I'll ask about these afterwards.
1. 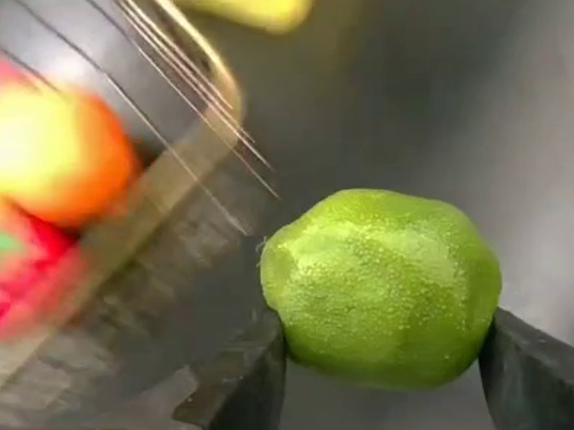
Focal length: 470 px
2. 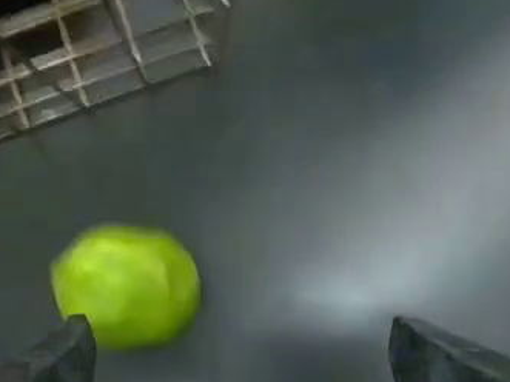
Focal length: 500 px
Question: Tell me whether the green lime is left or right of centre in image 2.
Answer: left

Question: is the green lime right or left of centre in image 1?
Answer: right

